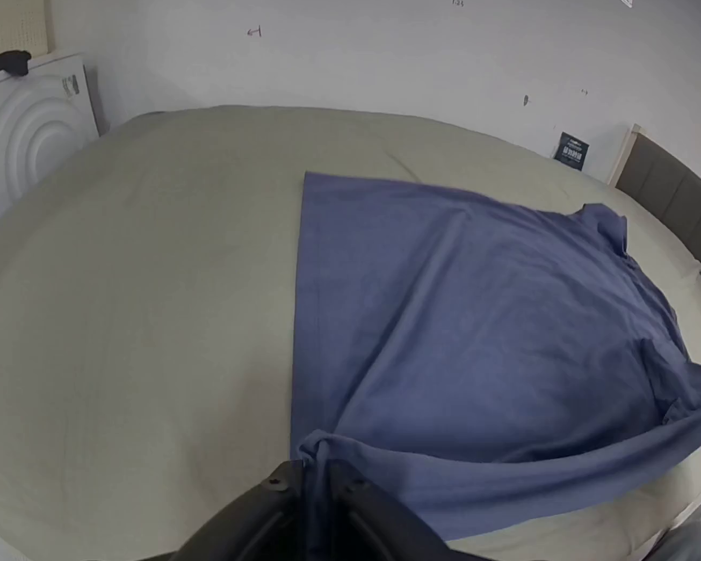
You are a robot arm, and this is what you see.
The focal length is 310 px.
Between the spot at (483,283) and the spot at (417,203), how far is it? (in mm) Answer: 163
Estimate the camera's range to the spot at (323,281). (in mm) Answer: 282
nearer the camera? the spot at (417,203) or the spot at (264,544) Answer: spot at (264,544)
